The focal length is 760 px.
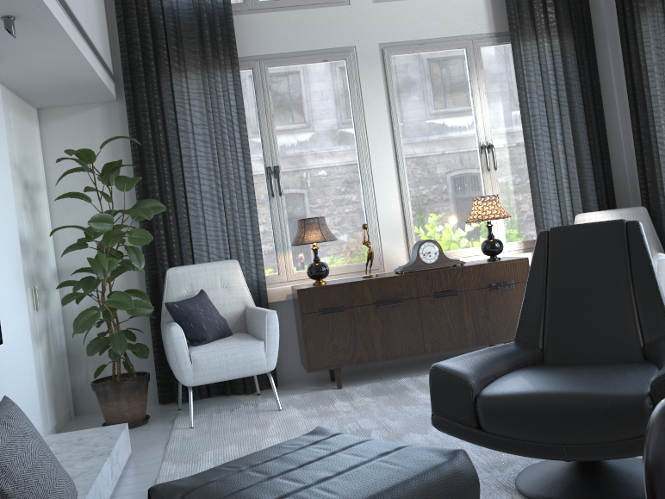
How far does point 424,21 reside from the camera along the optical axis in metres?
4.97

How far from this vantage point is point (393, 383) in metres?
4.42

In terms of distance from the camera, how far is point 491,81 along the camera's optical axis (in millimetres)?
5063

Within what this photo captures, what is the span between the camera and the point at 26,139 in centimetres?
430

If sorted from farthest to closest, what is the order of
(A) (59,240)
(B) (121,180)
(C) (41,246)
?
(A) (59,240) > (C) (41,246) > (B) (121,180)

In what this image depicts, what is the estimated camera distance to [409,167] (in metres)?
4.98

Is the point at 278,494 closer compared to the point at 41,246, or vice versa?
the point at 278,494

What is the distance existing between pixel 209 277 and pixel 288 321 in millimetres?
645

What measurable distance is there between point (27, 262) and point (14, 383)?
102cm

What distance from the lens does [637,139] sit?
4.85 meters

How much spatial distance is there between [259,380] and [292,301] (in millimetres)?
537

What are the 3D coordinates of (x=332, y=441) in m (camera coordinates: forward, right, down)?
(1.97, 0.00, 0.49)

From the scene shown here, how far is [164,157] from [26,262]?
41.4 inches

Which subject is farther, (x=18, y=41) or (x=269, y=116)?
(x=269, y=116)

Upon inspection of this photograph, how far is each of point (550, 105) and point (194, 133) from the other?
229 centimetres

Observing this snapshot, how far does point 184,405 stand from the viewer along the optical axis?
4567 millimetres

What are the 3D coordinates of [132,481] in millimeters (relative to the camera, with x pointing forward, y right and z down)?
(3160, -821, 949)

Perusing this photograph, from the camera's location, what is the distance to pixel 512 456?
284cm

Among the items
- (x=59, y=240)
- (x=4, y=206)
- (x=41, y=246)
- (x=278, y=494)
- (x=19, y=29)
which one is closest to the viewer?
(x=278, y=494)

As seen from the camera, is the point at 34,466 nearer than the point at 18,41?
Yes

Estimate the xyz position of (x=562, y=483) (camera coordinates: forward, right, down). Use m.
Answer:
(2.39, 0.71, 0.72)

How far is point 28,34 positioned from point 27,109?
4.51 feet

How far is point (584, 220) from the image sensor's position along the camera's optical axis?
486 centimetres
